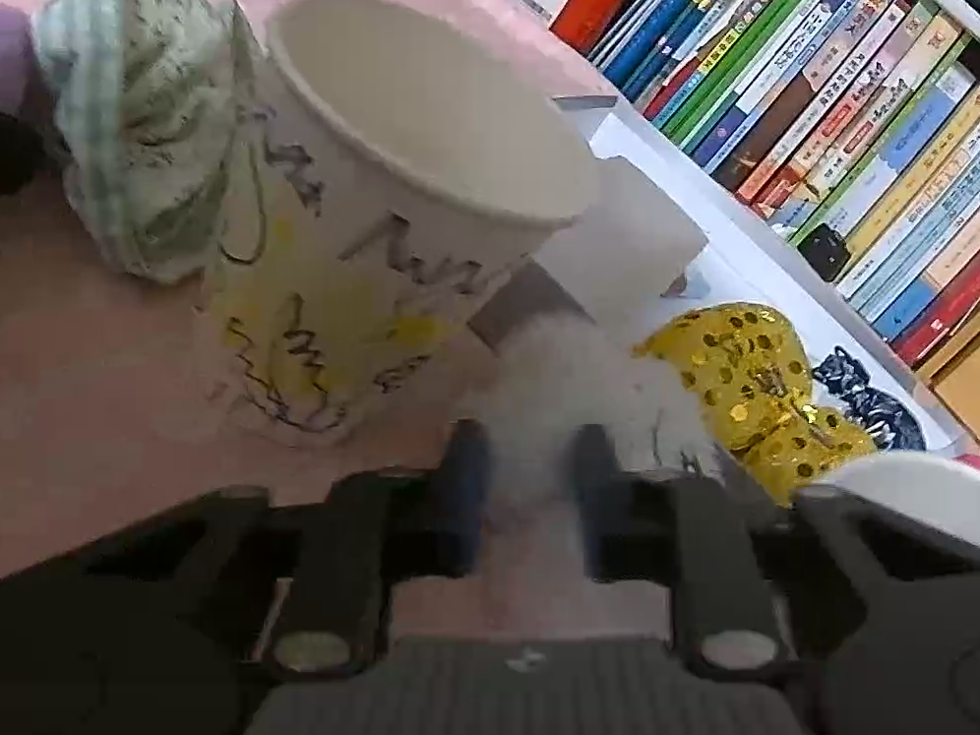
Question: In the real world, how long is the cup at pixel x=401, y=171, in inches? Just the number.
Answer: 3.7

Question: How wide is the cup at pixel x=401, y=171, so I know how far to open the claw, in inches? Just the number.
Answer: 2.4

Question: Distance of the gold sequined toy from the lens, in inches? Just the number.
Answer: 10.2

